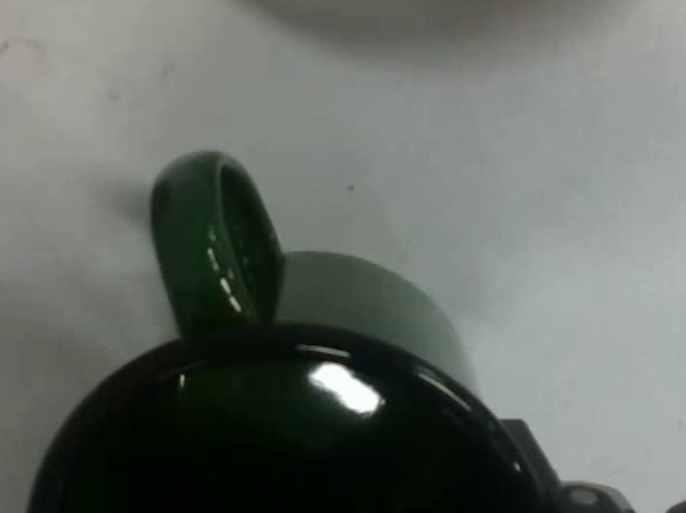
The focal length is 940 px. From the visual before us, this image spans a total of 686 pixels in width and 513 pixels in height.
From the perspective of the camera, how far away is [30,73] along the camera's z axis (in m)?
0.25

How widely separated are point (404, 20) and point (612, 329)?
9.9cm

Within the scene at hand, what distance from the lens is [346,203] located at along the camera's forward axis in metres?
0.25

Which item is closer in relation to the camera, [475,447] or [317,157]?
[475,447]

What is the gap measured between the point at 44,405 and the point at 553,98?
0.528ft

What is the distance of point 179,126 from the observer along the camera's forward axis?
0.25 meters

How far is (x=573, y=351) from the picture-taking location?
256 mm

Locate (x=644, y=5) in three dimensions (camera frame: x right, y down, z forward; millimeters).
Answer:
(77, -64, 245)

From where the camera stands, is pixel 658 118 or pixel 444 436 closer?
pixel 444 436

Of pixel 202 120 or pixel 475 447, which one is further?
pixel 202 120

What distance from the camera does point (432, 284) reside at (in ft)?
0.83

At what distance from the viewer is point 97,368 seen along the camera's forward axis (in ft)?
0.85

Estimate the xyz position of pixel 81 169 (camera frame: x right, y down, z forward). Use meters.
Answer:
(-0.070, -0.023, 0.251)

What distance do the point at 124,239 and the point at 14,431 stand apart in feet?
0.21

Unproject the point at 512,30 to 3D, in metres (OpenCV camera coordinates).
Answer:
(0.044, -0.058, 0.246)

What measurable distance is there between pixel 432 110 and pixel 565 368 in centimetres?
7.9

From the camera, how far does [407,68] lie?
0.25m

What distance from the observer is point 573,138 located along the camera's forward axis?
249 mm

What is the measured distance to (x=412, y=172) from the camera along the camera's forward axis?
0.25 meters
